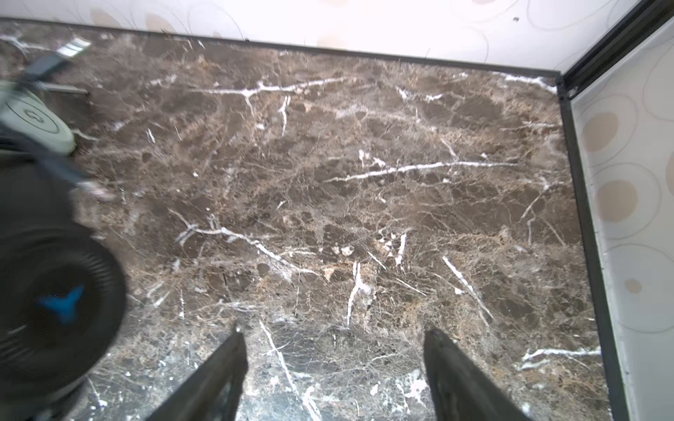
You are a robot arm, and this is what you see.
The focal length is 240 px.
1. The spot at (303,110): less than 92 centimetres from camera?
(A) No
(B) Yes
B
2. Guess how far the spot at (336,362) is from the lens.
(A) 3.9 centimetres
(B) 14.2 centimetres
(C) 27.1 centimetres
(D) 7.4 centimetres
C
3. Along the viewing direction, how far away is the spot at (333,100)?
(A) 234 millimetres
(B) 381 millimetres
B
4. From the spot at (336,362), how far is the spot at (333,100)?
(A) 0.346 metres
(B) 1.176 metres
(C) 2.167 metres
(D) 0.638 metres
A
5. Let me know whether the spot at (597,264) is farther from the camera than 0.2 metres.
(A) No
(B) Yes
B
